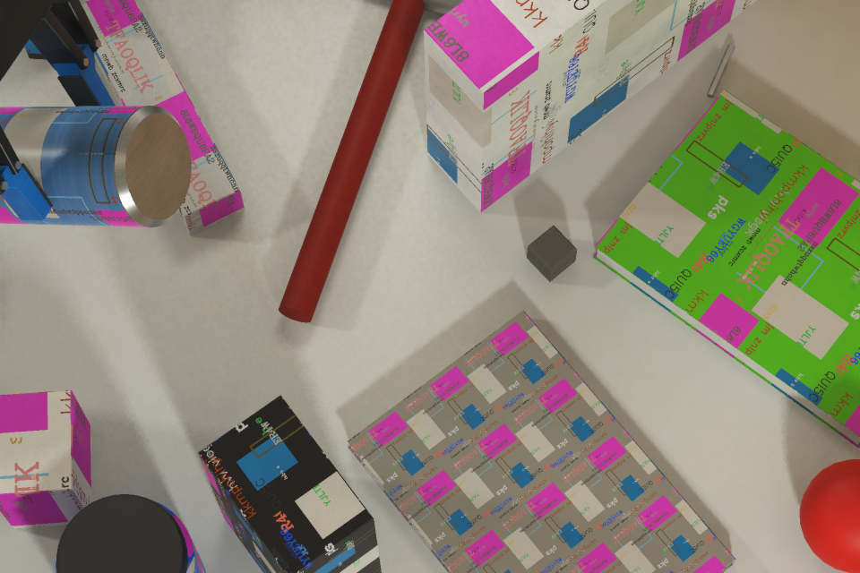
The box seen at (44, 458) sits 1.40 meters from the camera.
Seen from the camera, the can seen at (101, 163) lies at a depth of 1.14 meters.
In this image, the depth of the book seen at (529, 471) is roughly 1.46 meters.
The distance from the camera to the spot at pixel (715, 19) is 1.57 meters.
The scene depth at the spot at pixel (631, 83) is 1.56 meters.
In camera coordinates, the spot at pixel (725, 178) has a depth of 1.53 meters.
The range from the camera to the spot at pixel (718, 560) is 1.44 meters.
From where the picture was taken, the spot at pixel (444, 0) is about 1.59 meters away.
